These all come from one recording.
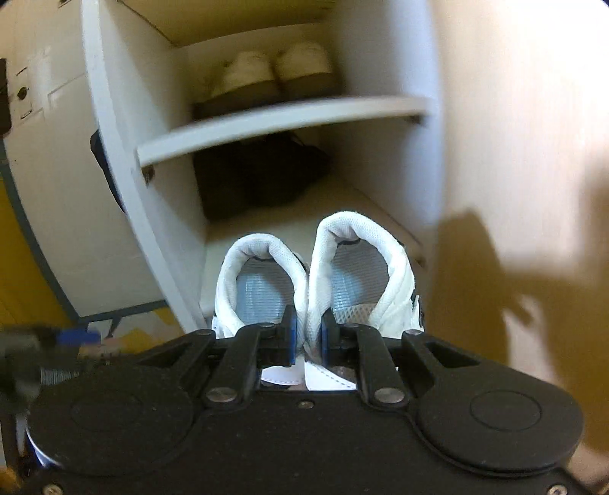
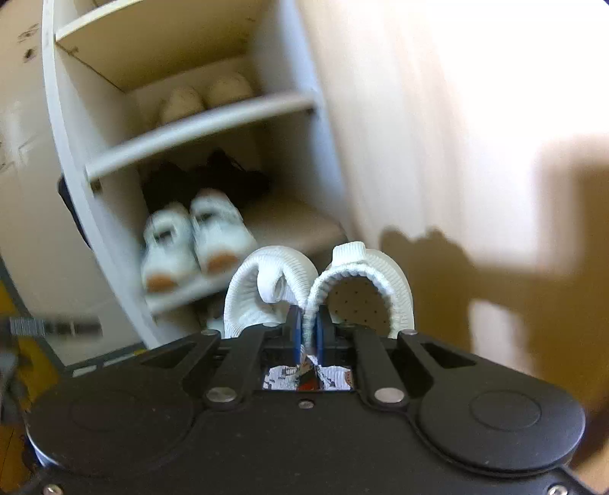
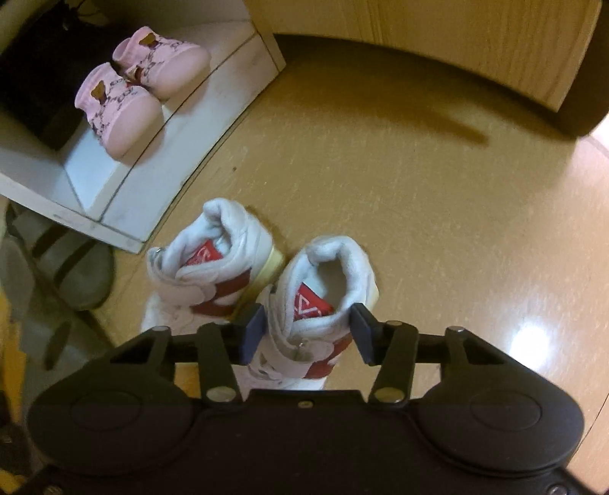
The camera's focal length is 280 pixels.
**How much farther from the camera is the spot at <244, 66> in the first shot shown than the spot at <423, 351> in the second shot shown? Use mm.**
309 millimeters.

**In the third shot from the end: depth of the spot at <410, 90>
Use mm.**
280 millimeters.

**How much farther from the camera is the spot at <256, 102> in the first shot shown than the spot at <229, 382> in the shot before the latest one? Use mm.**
346 millimeters.

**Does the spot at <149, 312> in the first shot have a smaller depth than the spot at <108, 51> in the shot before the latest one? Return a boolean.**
False

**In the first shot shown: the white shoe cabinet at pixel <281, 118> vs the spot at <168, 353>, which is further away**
The white shoe cabinet at pixel <281, 118>.

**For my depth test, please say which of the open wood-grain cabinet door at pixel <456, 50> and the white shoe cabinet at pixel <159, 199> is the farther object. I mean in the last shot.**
The white shoe cabinet.

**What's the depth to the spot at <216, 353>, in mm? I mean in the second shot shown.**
82 millimeters.

